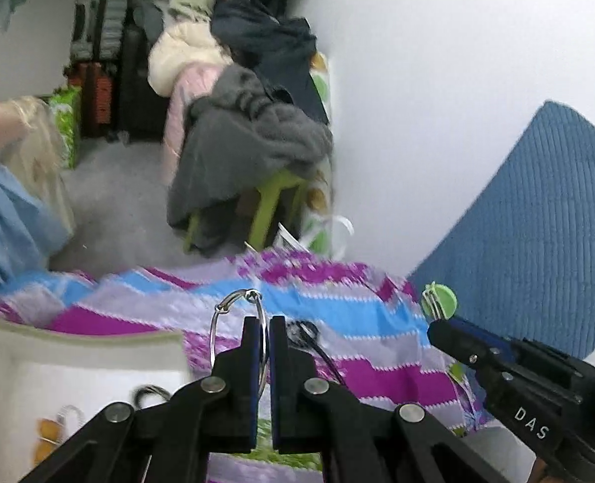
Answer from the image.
I'd like to know which is nearer the camera: the spot at pixel 499,380 or the spot at pixel 155,84. The spot at pixel 499,380
what depth is the spot at pixel 463,360 at
(in centimeters) 14.7 cm
Which is at a greater distance from the camera, the spot at pixel 328,76 or the spot at pixel 292,419? The spot at pixel 328,76
